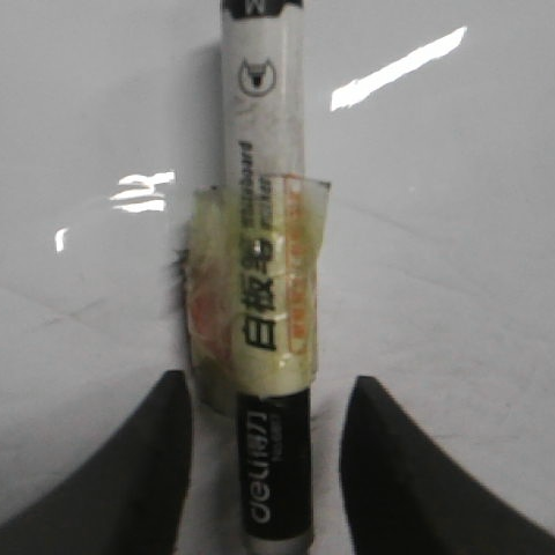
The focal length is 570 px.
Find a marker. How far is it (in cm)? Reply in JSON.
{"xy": [273, 353], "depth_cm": 9.9}
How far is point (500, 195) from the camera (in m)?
0.154
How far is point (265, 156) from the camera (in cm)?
9.4
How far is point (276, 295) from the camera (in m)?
0.098
